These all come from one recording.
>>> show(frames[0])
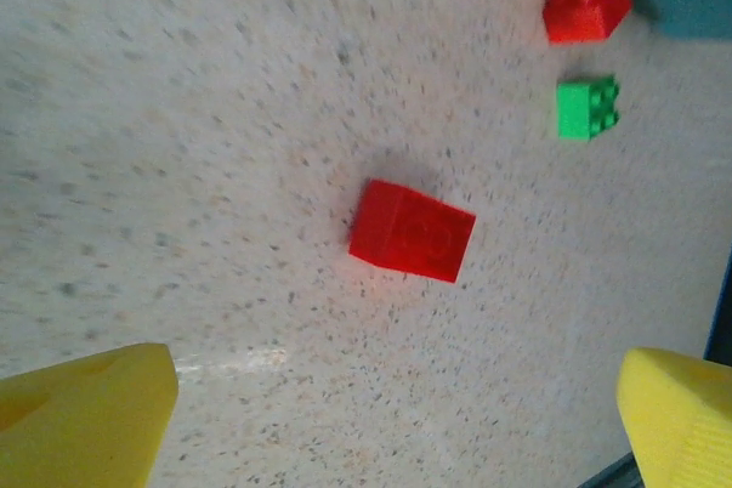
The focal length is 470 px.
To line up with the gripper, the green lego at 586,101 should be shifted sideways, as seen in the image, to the left.
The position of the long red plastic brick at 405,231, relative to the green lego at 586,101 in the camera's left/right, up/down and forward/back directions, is 103 mm left, 66 mm down and 79 mm back.
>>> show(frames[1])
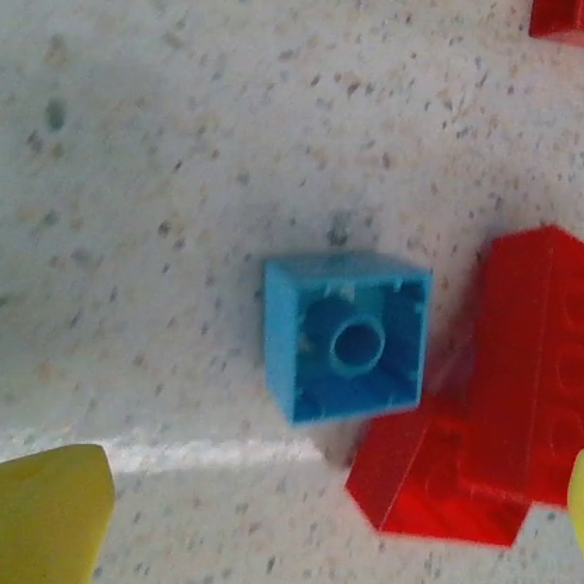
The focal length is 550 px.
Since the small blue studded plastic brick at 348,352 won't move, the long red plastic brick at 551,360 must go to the left in the image to meet it.
